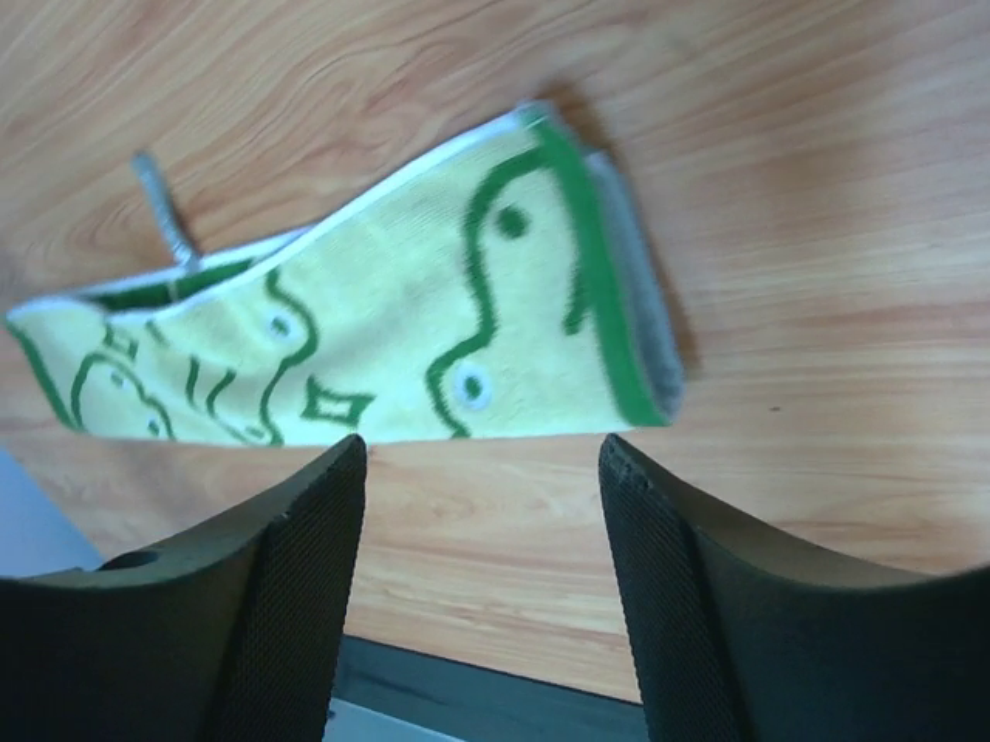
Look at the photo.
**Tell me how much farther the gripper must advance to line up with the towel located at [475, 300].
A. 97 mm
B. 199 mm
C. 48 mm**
A

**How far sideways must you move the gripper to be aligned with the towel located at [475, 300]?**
Left 4 mm.

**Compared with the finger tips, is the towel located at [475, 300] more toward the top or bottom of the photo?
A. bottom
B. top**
B

